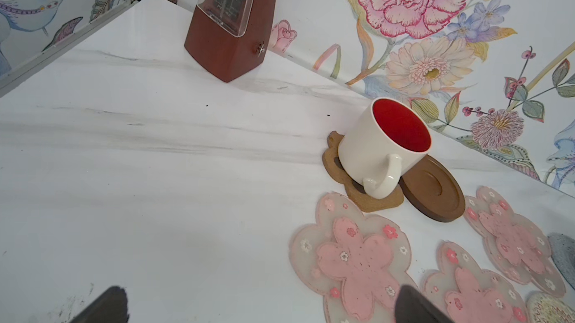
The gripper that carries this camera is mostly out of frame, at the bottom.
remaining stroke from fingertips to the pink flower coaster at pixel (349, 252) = 0.160m
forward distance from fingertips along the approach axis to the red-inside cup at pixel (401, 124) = 0.264m
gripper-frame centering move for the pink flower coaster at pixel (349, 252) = right 0.099m, then down 0.146m
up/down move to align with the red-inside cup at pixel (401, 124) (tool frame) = down 0.048m
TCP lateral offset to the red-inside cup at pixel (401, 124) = right 0.183m
